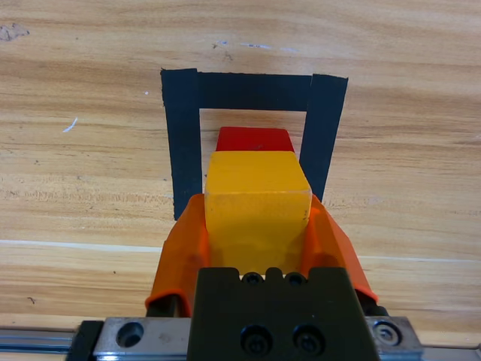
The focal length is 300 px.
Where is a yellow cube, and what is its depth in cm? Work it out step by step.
Position in the image: (258, 191)
Edge pixels: (205, 212), (309, 212)
Size in the image = 309 - 205 = 104 px
Real size ≈ 3.9 cm
Depth = focal length × real size / size in the image = 300 × 3.9 / 104 = 11.2 cm
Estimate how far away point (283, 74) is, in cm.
16.0
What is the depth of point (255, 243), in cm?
11.8
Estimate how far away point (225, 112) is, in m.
0.17
